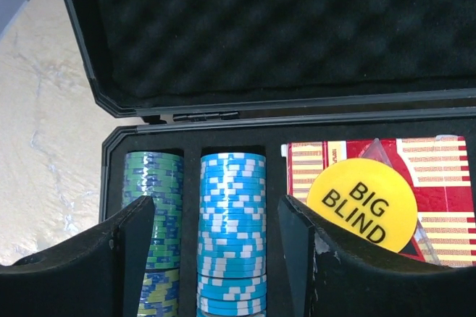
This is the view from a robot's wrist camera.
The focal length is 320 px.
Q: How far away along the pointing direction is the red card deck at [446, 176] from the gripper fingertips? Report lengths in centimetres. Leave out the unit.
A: 1.4
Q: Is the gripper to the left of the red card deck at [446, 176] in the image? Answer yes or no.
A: Yes
